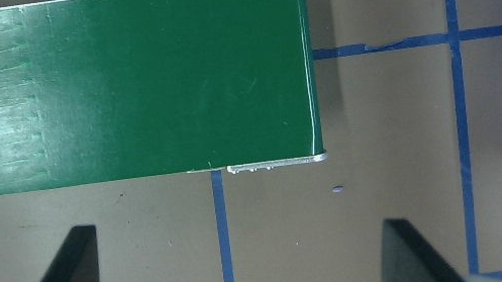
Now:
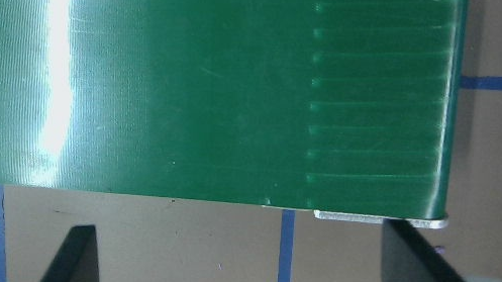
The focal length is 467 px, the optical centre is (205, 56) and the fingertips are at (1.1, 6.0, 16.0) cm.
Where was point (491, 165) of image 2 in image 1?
[362, 113]
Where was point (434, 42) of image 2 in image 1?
[288, 23]
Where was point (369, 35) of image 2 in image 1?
[241, 25]
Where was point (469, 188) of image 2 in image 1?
[350, 135]
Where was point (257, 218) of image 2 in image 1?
[191, 194]
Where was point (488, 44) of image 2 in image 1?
[338, 22]
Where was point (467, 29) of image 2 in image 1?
[309, 11]
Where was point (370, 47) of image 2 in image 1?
[243, 33]
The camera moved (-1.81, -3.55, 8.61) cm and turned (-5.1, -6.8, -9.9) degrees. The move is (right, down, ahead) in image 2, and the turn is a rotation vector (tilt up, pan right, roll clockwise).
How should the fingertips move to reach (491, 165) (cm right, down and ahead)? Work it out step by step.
In image 1: (362, 113)
Lens distortion: small
With the camera's turn undone = (362, 113) rotated by (5.1, 6.8, 9.9) degrees = (415, 105)
Parallax in x = 415 - 491 = -76 px
Pixels from centre = 415 - 205 = 210 px
Depth = (focal length * move right - pixels from centre * move ahead) / parallax = (467 * (-1.81) - 210 * 8.61) / (-76) = (-845.27 - 1808.1) / (-76) = -2653.37 / (-76) = 34.9 cm
Right of the camera = (x - centre x) * depth / focal length = (491 - 205) * 34.9 / 467 = 21.4 cm
Down from the camera = (y - centre y) * depth / focal length = (165 - 56) * 34.9 / 467 = 8.1 cm
Offset = (right, down, depth) - fingertips = (21.4, 8.1, 34.9) - (1.1, 6.0, 16.0) = (20.3, 2.1, 18.9) cm
Would the fingertips close on that exact spot? no
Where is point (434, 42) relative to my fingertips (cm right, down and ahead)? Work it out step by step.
In image 1: (288, 23)
Lens distortion: small
With the camera's turn undone = (288, 23) rotated by (5.1, 6.8, 9.9) degrees = (356, 0)
Parallax in x = 356 - 434 = -78 px
Pixels from centre = 356 - 205 = 151 px
Depth = (focal length * move right - pixels from centre * move ahead) / parallax = (467 * (-1.81) - 151 * 8.61) / (-78) = (-845.27 - 1300.11) / (-78) = -2145.38 / (-78) = 27.5 cm
Right of the camera = (x - centre x) * depth / focal length = (434 - 205) * 27.5 / 467 = 13.5 cm
Down from the camera = (y - centre y) * depth / focal length = (42 - 56) * 27.5 / 467 = -0.8 cm
Offset = (right, down, depth) - fingertips = (13.5, -0.8, 27.5) - (1.1, 6.0, 16.0) = (12.4, -6.8, 11.5) cm
Would the fingertips close on that exact spot? no
